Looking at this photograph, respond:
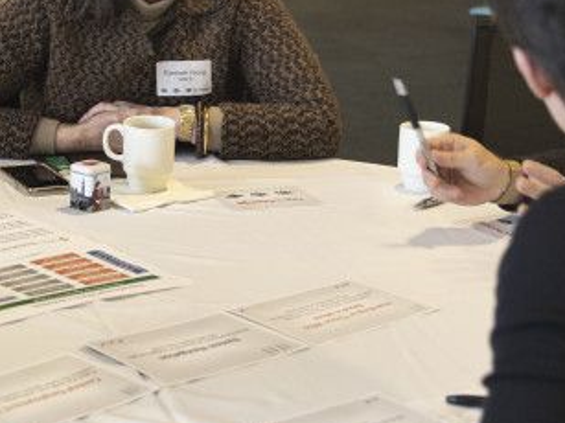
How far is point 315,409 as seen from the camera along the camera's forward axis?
164 centimetres

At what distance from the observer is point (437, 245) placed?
220cm

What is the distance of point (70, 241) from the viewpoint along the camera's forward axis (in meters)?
2.13

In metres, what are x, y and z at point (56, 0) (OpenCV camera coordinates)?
(-0.38, -0.36, 2.70)

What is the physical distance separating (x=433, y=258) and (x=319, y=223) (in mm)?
200

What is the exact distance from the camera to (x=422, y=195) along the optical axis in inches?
94.9

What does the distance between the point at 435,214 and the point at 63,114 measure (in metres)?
0.72

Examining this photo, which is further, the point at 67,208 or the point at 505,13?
the point at 67,208

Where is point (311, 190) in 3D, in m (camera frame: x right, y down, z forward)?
(0.04, -0.03, 2.45)

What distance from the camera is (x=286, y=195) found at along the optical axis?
2411 millimetres

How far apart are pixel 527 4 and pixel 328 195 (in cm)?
114

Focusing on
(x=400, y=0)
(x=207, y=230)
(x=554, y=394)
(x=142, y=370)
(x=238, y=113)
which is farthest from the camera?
(x=400, y=0)

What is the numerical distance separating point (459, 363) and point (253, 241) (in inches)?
18.5

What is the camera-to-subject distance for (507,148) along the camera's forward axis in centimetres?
342

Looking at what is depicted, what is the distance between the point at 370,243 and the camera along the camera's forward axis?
219 cm

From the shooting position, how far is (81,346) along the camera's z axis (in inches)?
69.6

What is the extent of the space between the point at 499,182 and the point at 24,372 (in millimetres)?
891

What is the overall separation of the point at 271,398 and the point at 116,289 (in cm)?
35

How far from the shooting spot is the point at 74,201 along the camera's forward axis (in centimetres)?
229

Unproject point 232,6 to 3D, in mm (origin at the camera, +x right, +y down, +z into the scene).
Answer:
(-86, -357, 2802)

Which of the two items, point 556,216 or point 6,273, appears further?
point 6,273

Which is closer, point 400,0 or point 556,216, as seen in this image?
point 556,216

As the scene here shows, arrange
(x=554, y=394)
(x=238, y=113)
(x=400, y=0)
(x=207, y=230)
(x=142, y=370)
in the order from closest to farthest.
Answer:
(x=554, y=394)
(x=142, y=370)
(x=207, y=230)
(x=238, y=113)
(x=400, y=0)
